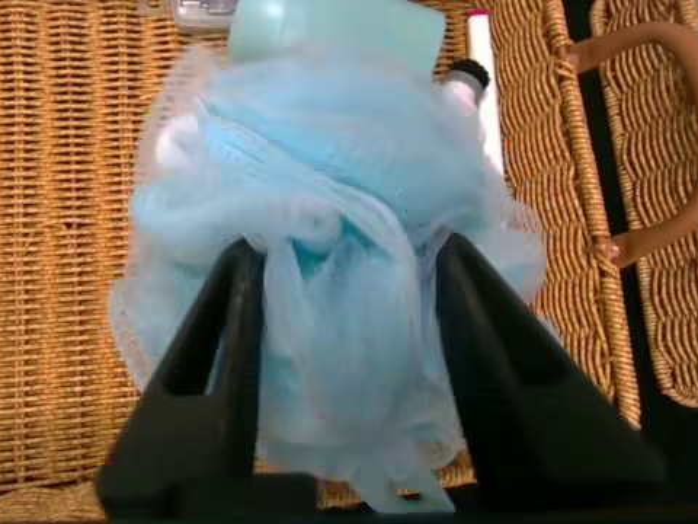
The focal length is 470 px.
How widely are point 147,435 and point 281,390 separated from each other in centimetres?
5.1

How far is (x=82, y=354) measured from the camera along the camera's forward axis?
0.233m

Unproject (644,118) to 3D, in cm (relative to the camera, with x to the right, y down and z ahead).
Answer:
(19.0, -9.3, 32.0)

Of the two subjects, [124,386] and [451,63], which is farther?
[451,63]

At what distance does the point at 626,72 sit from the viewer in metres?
0.328

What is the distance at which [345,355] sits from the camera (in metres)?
0.116

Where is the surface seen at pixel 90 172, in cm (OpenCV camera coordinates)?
(-14.1, -4.9, 24.3)

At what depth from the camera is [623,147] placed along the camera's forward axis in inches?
13.06

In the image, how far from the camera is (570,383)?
0.260ft

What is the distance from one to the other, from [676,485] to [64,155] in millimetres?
422

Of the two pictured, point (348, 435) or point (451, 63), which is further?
point (451, 63)

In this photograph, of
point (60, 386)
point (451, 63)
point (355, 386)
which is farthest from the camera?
point (451, 63)

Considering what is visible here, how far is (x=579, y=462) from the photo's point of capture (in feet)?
0.220

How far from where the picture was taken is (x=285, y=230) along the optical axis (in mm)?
108

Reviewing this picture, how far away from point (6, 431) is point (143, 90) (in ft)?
0.633

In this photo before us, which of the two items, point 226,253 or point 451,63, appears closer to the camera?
point 226,253

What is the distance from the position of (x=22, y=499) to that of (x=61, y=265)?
0.375 feet

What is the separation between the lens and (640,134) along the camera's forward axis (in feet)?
1.057

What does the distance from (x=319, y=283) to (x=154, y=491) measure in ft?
0.196

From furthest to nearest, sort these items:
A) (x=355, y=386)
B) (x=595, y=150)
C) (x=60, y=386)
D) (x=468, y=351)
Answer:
(x=595, y=150), (x=60, y=386), (x=355, y=386), (x=468, y=351)

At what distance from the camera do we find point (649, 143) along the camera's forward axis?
317 mm

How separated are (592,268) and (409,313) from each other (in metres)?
0.178

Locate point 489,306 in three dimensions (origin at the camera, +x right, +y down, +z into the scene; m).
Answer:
(0.027, 0.009, 0.096)
